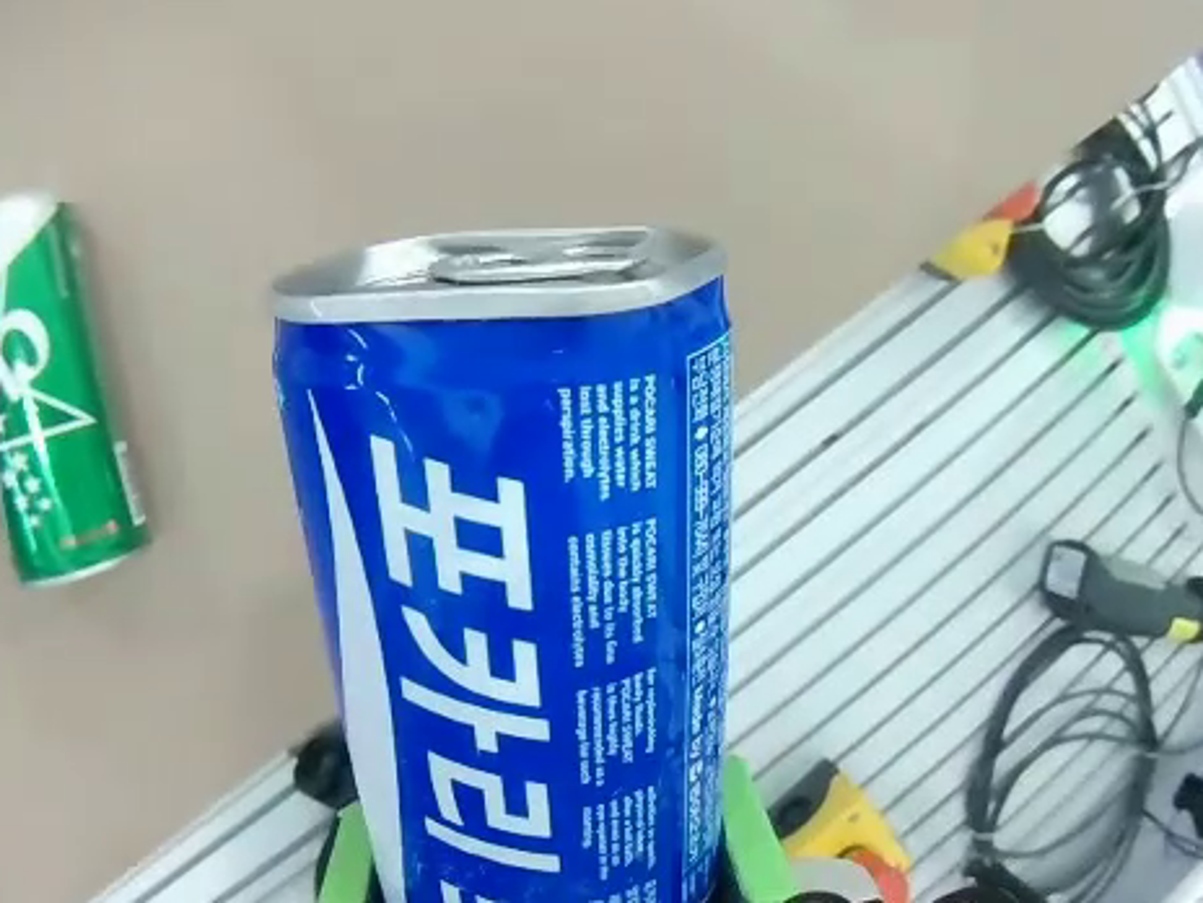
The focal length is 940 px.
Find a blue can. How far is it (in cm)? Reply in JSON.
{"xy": [506, 403], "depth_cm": 8.2}
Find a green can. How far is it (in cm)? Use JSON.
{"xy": [58, 463], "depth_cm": 29.0}
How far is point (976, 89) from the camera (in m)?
0.374
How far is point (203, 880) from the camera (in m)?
0.517
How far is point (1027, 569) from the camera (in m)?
0.590
